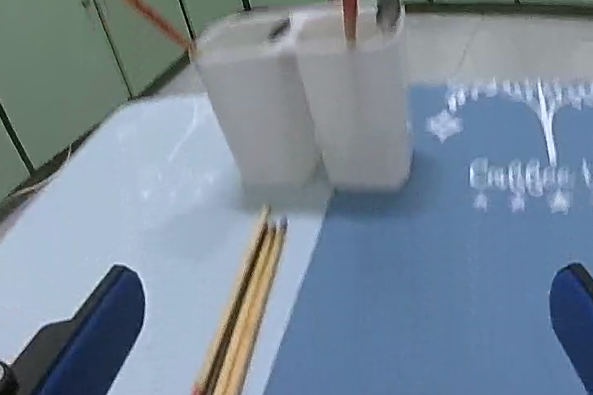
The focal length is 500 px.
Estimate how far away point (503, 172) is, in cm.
36.0
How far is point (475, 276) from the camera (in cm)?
28.7
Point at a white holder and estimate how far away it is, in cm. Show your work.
Pixel: (357, 88)
Endpoints: (306, 99), (406, 94)
Span in the image = √((406 - 306)² + (99 - 94)²) = 100 px
Physical span ≈ 6.8 cm
Depth = focal length × physical span / span in the image = 500 × 6.8 / 100 = 34.0 cm
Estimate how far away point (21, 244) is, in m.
0.39
